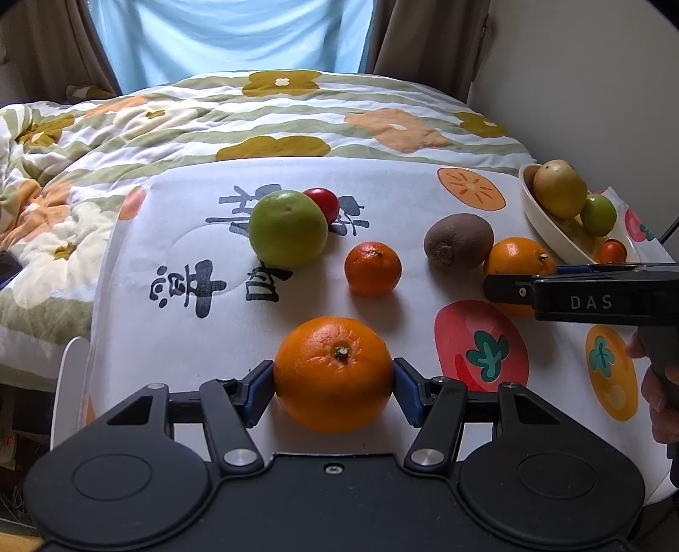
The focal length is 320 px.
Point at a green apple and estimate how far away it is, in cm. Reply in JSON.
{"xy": [288, 226], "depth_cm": 18.7}
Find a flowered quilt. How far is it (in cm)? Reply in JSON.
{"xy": [168, 133], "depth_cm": 67.6}
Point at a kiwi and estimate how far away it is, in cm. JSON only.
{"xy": [461, 240], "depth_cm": 21.0}
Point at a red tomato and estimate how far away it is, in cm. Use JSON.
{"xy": [482, 351], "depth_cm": 19.6}
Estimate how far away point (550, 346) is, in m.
0.205
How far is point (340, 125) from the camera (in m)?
0.744
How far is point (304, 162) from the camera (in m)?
0.302
